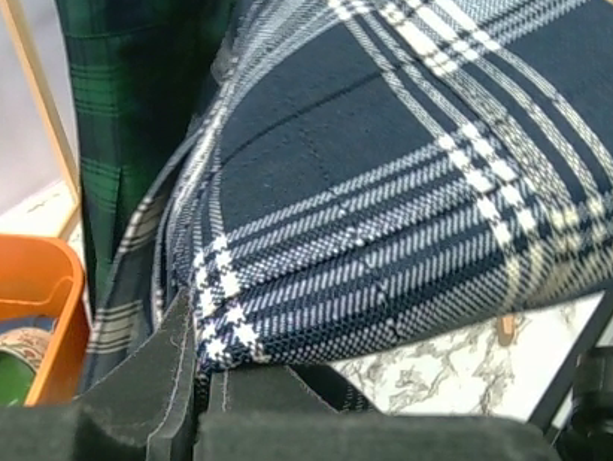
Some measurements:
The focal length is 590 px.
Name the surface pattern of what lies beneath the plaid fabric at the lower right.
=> White and grey marbled
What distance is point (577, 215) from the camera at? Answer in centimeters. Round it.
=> roughly 10 cm
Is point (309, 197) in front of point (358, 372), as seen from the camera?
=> yes
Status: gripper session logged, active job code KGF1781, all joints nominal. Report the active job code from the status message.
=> KGF1781
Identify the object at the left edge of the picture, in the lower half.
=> An orange bin
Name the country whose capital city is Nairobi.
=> Nairobi is the capital of Kenya.
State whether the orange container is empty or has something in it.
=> The orange container has something in it.
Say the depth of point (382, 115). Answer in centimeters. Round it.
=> roughly 12 cm
